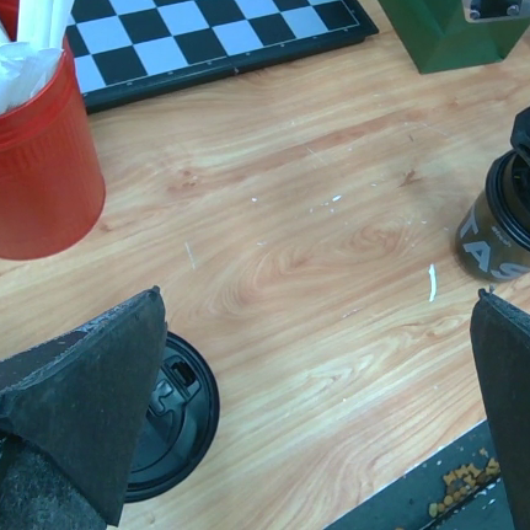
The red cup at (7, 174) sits 22.5 cm from the gripper's fingertips.
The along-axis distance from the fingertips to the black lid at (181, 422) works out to 2.5 cm.
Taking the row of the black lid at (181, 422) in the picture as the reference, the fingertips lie above it.
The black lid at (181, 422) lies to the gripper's left.
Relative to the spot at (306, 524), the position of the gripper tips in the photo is higher.
